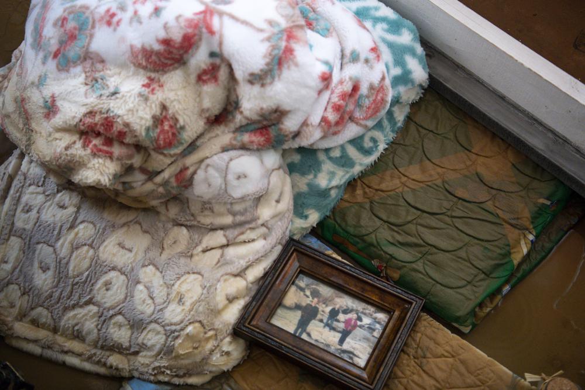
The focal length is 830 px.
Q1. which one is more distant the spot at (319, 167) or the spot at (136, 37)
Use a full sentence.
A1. From the camera's viewpoint, the farther of the spot at (319, 167) and the spot at (136, 37) is the spot at (319, 167).

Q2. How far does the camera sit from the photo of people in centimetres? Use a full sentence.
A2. In camera coordinates, the photo of people has a depth of 124 cm.

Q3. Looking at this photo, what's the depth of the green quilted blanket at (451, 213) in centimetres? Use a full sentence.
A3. The picture puts the green quilted blanket at (451, 213) at a depth of 132 cm.

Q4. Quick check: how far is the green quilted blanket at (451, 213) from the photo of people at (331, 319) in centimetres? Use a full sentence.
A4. In the real scene, the green quilted blanket at (451, 213) and the photo of people at (331, 319) are separated by 26 cm, point to point.

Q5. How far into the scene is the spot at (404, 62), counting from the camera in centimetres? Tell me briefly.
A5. The depth at the spot at (404, 62) is 132 cm.

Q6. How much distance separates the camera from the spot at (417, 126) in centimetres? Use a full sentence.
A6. Along the camera's viewing axis, the spot at (417, 126) is 138 cm out.

